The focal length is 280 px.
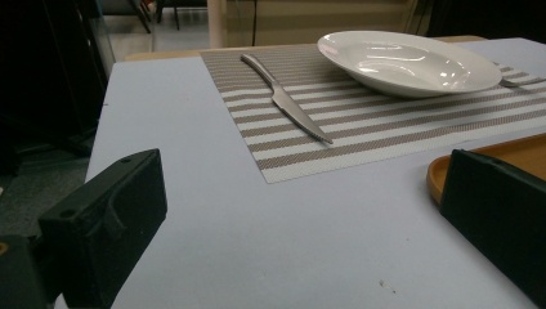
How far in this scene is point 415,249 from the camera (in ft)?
0.536

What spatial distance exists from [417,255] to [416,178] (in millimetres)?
72

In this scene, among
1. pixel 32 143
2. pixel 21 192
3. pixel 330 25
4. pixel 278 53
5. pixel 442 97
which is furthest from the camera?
pixel 330 25

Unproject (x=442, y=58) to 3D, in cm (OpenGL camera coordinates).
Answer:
(23.0, 13.1, -37.7)

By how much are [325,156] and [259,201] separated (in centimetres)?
7.3

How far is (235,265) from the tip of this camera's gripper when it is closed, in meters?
0.075

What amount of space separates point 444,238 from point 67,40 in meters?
1.324

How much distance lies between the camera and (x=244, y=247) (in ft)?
0.518

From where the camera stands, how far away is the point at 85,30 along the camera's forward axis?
3.510ft

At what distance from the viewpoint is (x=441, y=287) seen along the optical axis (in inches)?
5.73

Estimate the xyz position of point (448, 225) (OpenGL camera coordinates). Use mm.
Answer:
(113, -46, -178)

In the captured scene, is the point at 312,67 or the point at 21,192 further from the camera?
the point at 21,192

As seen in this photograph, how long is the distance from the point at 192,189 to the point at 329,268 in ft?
0.333

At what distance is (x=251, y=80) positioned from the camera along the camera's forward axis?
340mm

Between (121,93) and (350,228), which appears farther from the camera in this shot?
(121,93)

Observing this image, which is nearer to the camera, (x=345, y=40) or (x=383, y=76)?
(x=383, y=76)

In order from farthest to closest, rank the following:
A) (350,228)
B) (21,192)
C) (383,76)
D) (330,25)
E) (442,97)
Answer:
(330,25), (21,192), (383,76), (442,97), (350,228)

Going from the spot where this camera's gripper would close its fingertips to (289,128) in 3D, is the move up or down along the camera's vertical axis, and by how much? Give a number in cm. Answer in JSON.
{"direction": "up", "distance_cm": 2.7}

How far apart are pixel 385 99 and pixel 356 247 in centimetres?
21.3

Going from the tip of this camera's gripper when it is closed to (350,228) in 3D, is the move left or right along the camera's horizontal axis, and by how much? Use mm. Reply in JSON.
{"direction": "right", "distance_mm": 38}

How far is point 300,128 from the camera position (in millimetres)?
261

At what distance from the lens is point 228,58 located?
399 mm

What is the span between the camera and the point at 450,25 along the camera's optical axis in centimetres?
138.6

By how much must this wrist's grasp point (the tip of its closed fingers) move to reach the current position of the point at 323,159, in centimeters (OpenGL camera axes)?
(3.1, -0.2, -11.4)

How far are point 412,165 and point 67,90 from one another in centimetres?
132.5

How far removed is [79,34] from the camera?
1046mm

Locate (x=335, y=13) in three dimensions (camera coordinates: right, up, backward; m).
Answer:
(0.358, 0.811, -1.597)
